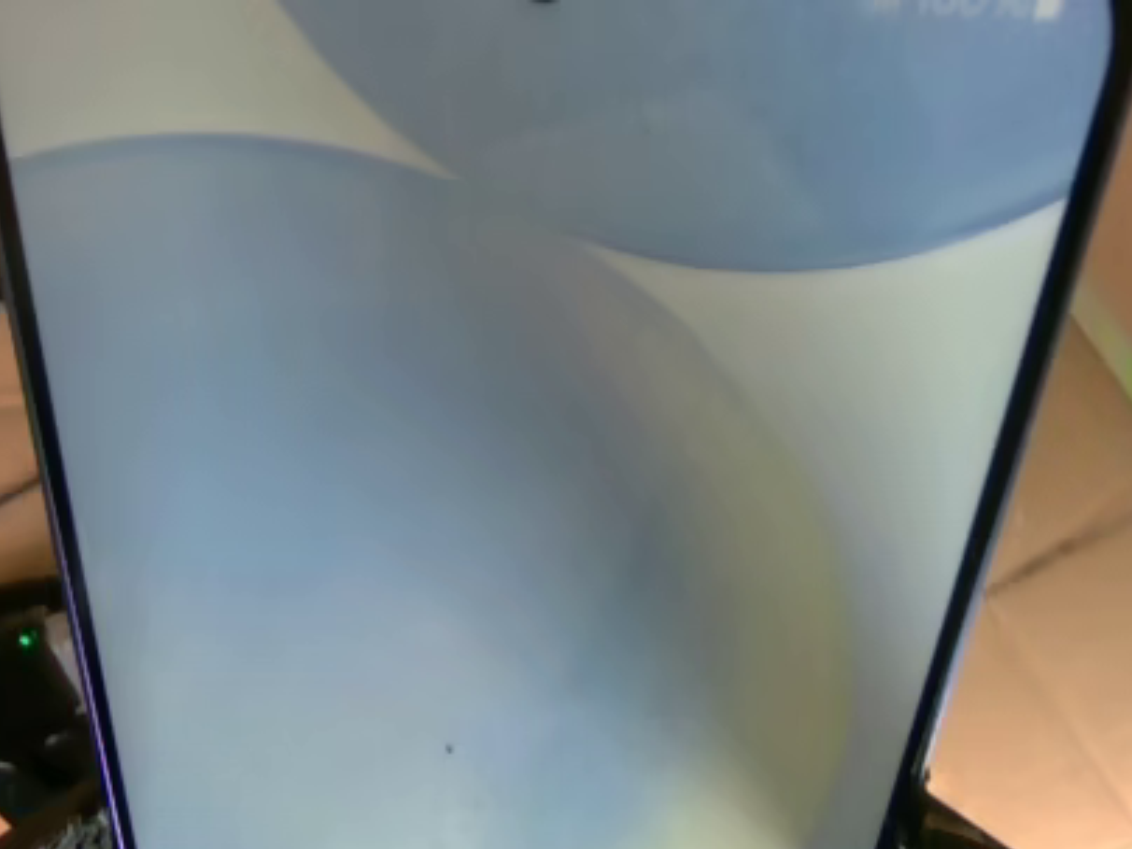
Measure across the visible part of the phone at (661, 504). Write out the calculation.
Actual size ≈ 7.5 cm
Edges: (51, 504), (998, 504)
Size in pixels = 998 − 51 = 947 px
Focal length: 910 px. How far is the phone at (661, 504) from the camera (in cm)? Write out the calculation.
Depth = focal length × actual size / size in pixels = 910 × 7.5 / 947 = 7.2 cm
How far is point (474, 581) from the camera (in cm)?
7.4
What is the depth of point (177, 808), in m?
0.083
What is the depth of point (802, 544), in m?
0.073
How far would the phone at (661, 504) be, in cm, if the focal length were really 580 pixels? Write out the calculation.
Depth = focal length × actual size / size in pixels = 580 × 7.5 / 947 = 4.6 cm
